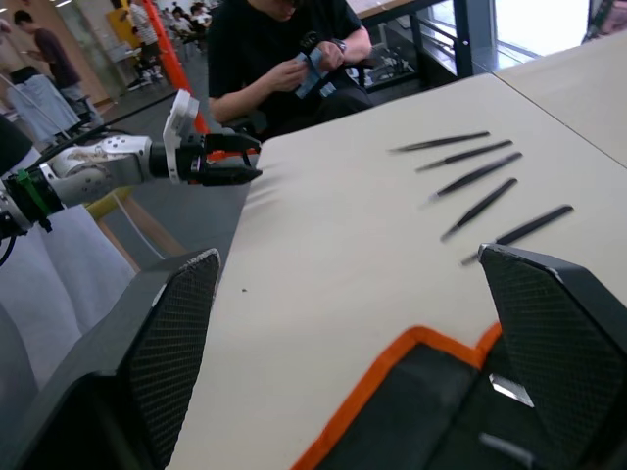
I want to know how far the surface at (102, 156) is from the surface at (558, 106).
Around 55.0 cm.
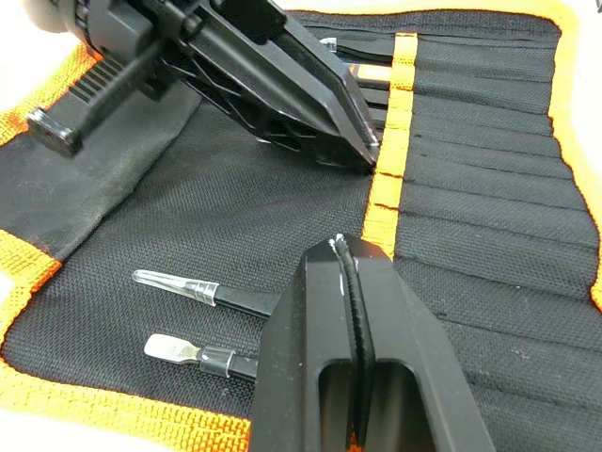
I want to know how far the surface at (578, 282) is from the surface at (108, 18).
Around 15.8 cm.
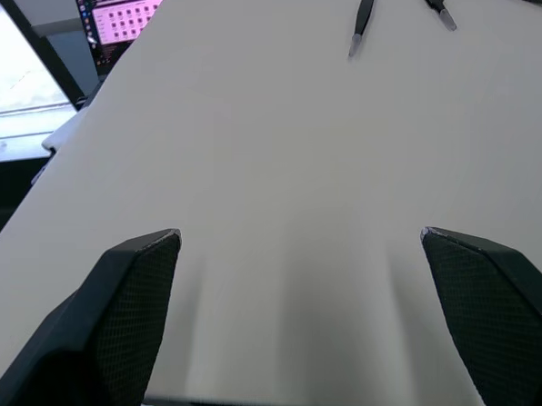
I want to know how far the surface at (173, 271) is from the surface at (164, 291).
Around 1.0 cm.
